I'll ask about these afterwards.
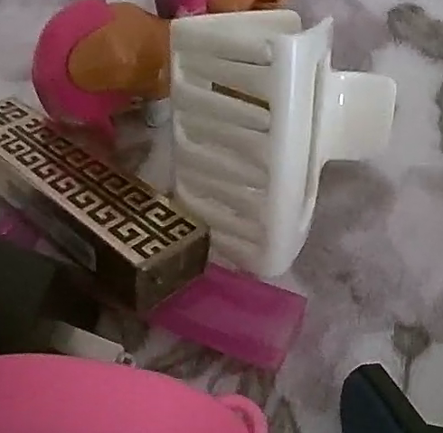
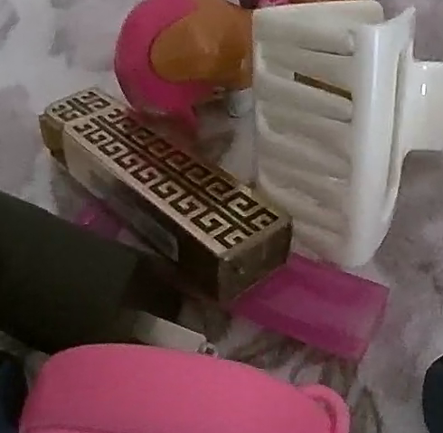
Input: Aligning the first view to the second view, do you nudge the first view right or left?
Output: Right
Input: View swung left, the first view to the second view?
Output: Yes
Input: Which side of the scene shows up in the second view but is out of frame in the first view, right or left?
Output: Left
